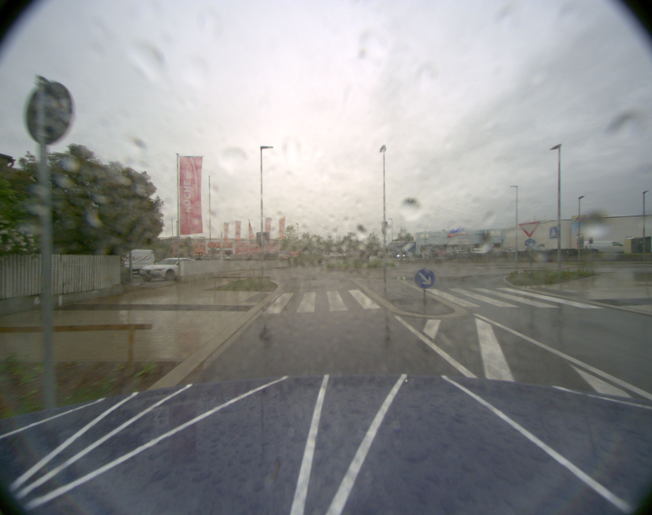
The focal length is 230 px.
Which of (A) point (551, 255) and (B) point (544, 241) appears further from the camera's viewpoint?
(B) point (544, 241)

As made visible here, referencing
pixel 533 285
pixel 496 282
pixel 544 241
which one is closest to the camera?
pixel 533 285

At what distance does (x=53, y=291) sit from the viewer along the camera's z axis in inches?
281

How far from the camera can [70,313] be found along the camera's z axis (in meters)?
6.86

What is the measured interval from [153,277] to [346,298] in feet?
46.3

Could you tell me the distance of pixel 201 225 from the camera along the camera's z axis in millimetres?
14911

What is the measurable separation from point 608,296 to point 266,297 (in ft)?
40.5

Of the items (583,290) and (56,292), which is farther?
(583,290)

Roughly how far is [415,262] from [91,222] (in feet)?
120

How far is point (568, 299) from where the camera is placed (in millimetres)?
7616

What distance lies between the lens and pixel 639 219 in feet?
128

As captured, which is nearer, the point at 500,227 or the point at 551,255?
the point at 551,255

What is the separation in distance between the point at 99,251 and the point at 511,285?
17.7 meters

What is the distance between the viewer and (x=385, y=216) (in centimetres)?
1323

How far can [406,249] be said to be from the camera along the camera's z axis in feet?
204

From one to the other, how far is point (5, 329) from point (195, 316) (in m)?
3.85

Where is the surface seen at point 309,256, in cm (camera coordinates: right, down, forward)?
(-380, -83, 4821)

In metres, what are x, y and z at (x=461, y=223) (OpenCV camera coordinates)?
(31.00, -8.39, 52.76)

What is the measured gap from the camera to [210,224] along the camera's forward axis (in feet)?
60.2

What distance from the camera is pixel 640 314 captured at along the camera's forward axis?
5.69m

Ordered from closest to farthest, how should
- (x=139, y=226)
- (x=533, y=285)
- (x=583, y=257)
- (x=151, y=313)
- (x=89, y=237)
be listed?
(x=151, y=313) → (x=139, y=226) → (x=89, y=237) → (x=533, y=285) → (x=583, y=257)

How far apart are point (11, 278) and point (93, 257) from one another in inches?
97.6

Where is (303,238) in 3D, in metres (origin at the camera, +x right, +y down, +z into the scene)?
(-7.99, -7.15, 76.75)
